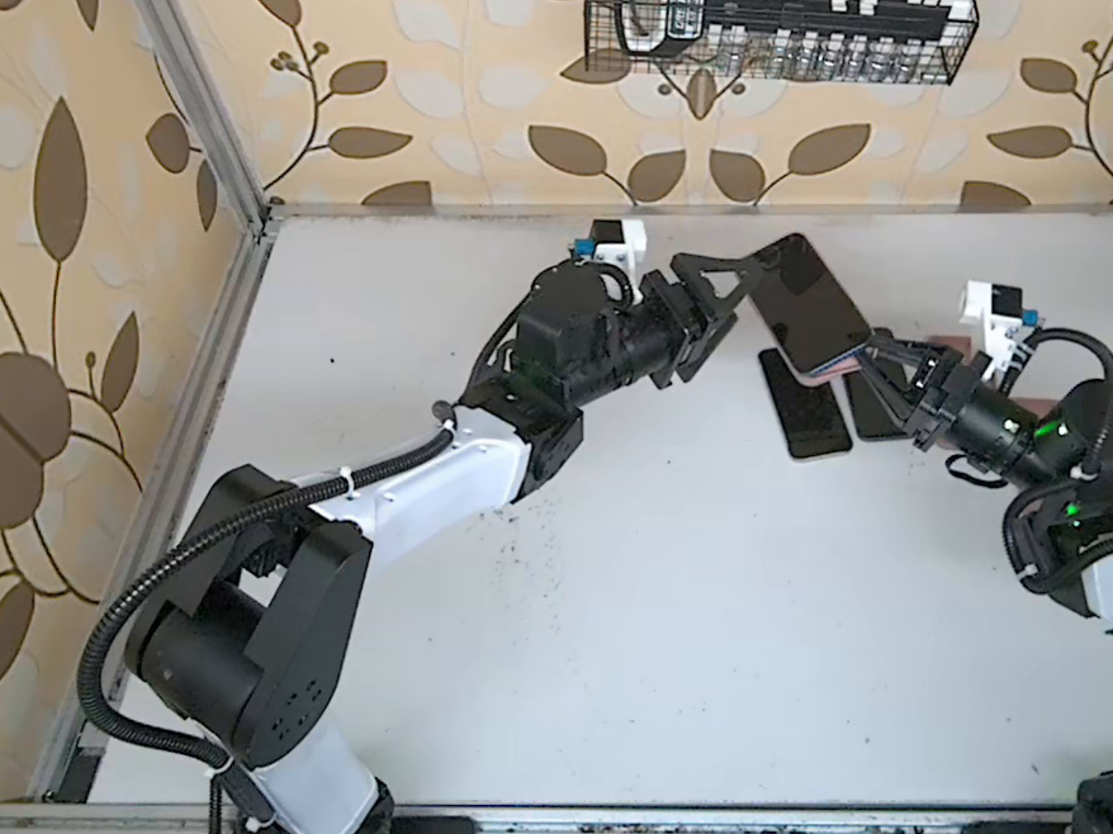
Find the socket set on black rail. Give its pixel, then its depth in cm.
(805, 12), 83.8 cm
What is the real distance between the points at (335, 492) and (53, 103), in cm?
59.5
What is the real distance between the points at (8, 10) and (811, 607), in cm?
90.0
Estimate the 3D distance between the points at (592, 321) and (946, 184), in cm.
72.6
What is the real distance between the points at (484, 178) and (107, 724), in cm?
87.1
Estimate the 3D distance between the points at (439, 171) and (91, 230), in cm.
42.4
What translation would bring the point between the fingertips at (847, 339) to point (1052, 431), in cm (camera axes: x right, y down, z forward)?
11.3, 6.0, -13.2
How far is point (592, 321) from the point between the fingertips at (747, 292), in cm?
19.4
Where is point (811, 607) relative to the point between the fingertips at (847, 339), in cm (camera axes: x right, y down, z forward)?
-0.9, 26.2, 11.6
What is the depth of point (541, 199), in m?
1.251
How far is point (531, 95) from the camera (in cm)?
112.3
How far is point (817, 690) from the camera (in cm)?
84.6
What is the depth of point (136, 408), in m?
0.979
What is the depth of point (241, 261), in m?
1.246
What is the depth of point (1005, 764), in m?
0.818
